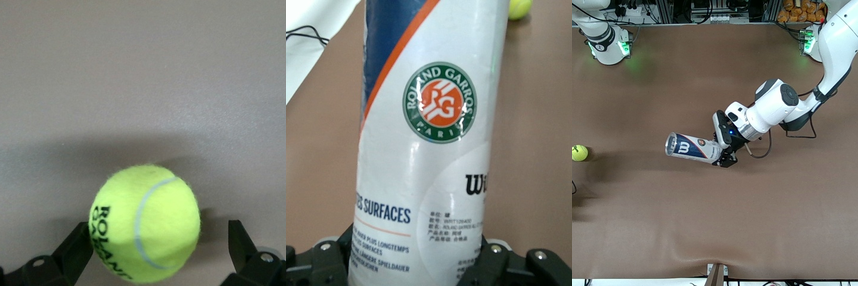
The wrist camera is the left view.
To bring the fingertips to the yellow tennis ball at pixel column 145, row 224, the gripper must move 0.5 centimeters to the left, 2.5 centimeters up and 4.6 centimeters back.
